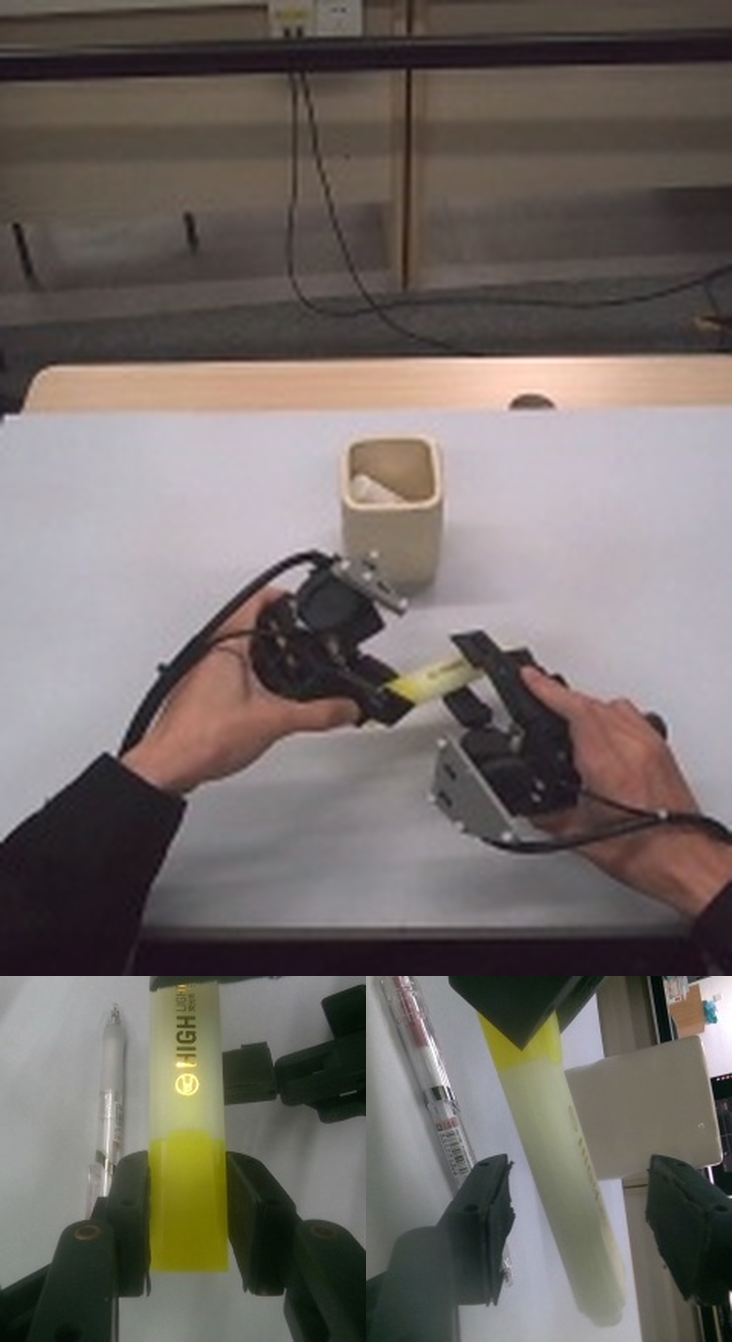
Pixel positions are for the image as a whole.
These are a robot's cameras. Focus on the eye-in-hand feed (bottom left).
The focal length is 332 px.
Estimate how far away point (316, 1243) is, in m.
0.065
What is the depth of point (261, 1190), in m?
0.076
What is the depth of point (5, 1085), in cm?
16.5
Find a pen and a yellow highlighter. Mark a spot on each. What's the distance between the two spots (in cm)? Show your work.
Pen: pixel (110, 1106), depth ≈ 16.2 cm
Yellow highlighter: pixel (188, 1205), depth ≈ 8.2 cm
Offset across the image ≈ 4.8 cm
Depth offset = 16.2 - 8.2 = 8.0 cm
Distance = sqrt(offset across the image^2 + depth offset^2) = sqrt(4.8^2 + 8.0^2) = 9.3 cm
